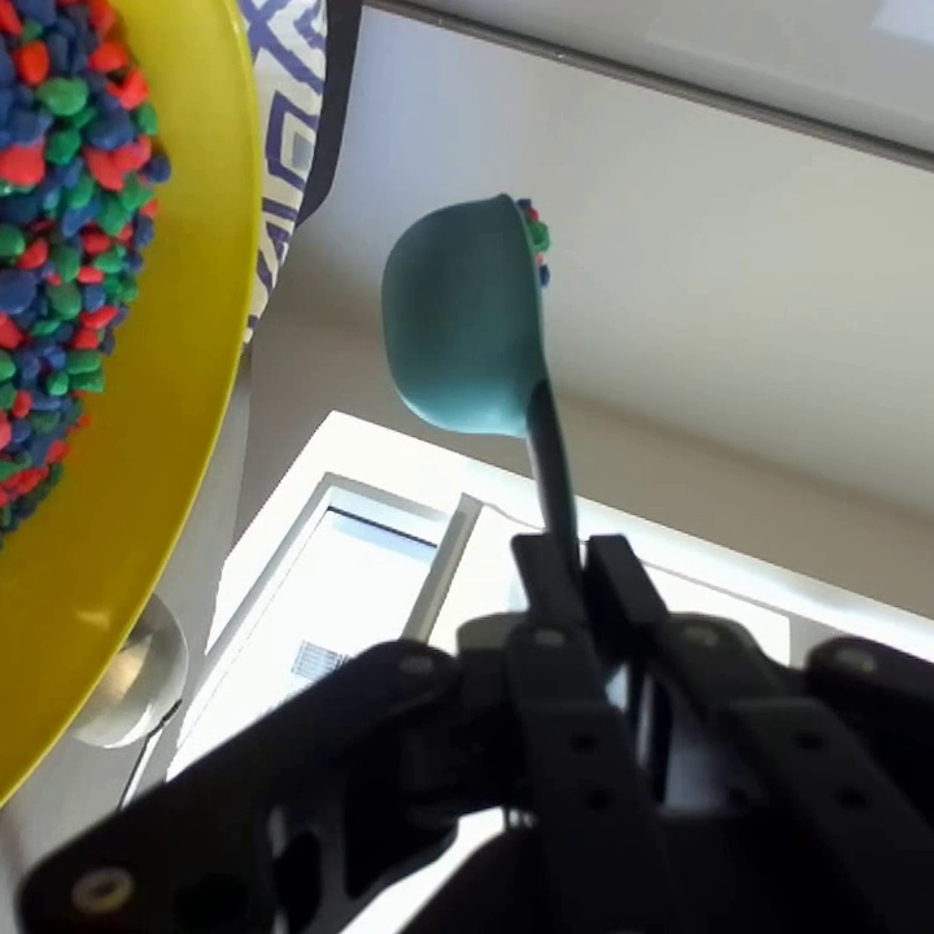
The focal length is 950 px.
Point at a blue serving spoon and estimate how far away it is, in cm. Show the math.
Position in the image: (462, 318)
Endpoints: (398, 390), (548, 375)
Size in the image = √((548 − 398)² + (390 − 375)²) = 151 px
Real size ≈ 3.2 cm
Depth = focal length × real size ÷ size in the image = 950 × 3.2 ÷ 151 = 20.1 cm
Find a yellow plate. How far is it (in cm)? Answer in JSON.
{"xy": [201, 375], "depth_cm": 24.8}
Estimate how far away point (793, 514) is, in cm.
168.1
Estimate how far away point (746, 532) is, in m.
1.65
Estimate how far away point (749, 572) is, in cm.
161.2
